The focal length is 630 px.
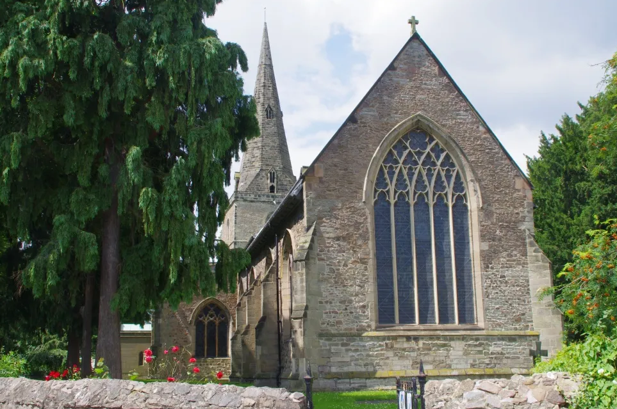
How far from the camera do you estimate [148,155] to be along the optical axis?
16.2 m

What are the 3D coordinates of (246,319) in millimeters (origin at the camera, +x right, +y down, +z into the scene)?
(-2452, 4551, 25030)

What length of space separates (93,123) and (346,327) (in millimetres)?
8672

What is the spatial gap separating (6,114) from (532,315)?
1548 cm

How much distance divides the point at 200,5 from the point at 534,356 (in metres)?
13.7

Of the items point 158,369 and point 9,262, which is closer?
point 9,262

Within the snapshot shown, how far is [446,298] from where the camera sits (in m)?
19.1

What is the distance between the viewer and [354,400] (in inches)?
593

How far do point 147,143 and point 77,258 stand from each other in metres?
2.96

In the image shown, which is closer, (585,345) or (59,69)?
(585,345)

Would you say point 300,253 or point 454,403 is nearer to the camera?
point 454,403

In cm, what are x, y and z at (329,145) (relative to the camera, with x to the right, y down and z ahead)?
(63, -176, 1891)

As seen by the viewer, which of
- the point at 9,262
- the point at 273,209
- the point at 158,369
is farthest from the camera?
the point at 273,209

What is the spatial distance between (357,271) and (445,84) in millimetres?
6890

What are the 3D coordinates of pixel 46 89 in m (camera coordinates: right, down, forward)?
(-5.81, -2.56, 14.04)

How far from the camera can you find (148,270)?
14.4 meters

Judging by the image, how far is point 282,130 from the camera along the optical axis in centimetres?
4081

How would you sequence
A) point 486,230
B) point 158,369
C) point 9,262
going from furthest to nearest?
point 158,369 → point 486,230 → point 9,262

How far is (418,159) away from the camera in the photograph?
19.8 meters

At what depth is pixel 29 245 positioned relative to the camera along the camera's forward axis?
1671 cm

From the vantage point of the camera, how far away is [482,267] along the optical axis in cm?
1924

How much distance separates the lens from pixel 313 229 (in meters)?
18.1

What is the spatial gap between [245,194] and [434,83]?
68.5 feet
